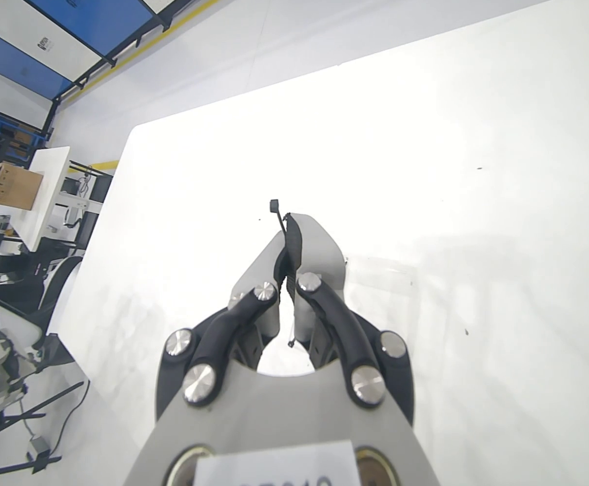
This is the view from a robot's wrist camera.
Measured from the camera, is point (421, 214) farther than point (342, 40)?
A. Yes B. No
B.
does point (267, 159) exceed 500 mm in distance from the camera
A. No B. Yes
A.
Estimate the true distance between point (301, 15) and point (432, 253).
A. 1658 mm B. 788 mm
A.
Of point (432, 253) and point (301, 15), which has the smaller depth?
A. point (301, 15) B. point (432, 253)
B.
